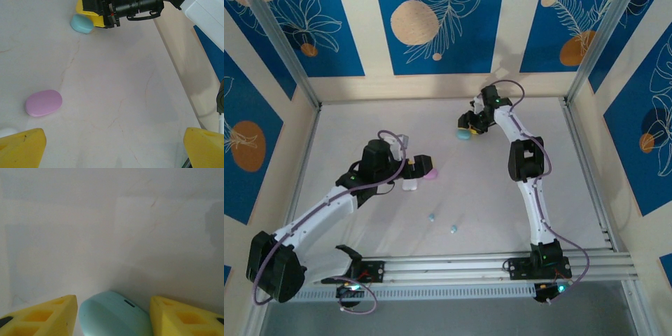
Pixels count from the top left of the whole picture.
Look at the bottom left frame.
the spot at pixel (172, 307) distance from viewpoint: 73 mm
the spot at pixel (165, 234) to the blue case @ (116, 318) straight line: 59 mm
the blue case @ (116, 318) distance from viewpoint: 88 mm
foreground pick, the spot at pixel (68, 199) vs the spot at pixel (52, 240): the spot at pixel (68, 199)
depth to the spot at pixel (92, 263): 129 mm
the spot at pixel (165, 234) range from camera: 86 mm
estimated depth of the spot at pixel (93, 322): 91 mm
